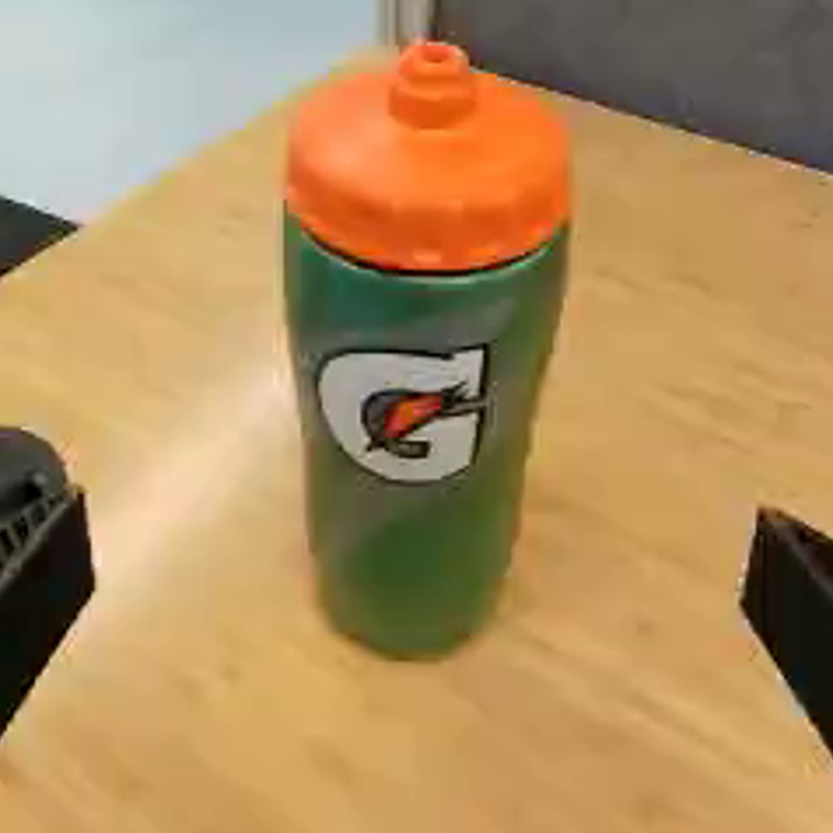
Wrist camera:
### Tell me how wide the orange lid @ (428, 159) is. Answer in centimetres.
The width of the orange lid @ (428, 159) is 6.3 centimetres.

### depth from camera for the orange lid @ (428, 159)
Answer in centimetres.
Along the camera's viewing axis, the orange lid @ (428, 159) is 18.1 centimetres out.

